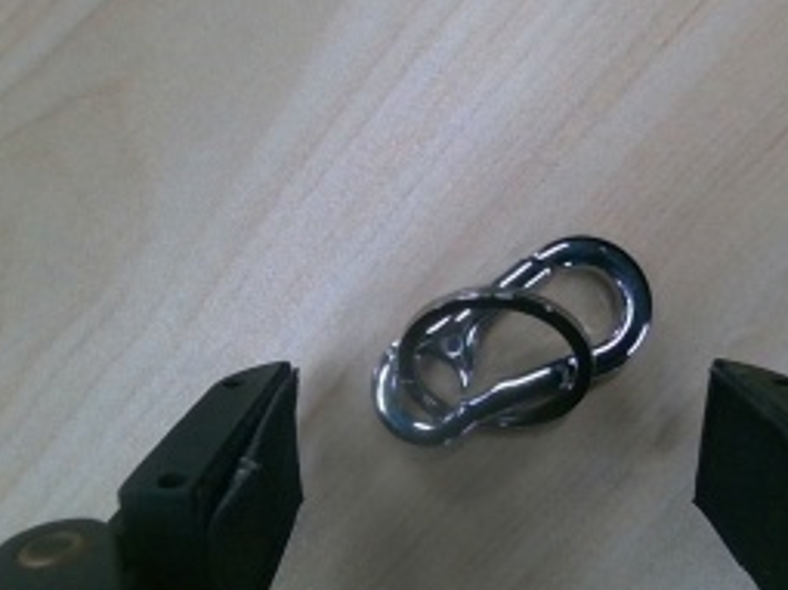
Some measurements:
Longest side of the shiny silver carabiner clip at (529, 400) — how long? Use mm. 49 mm.
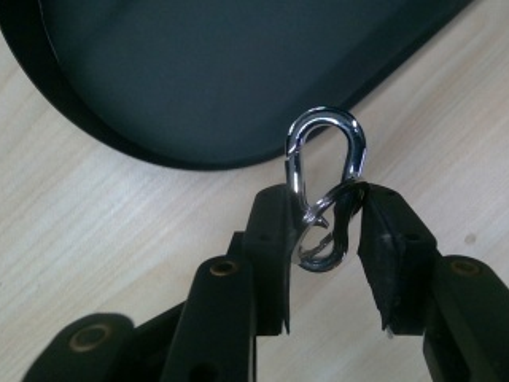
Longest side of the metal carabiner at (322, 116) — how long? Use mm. 49 mm.
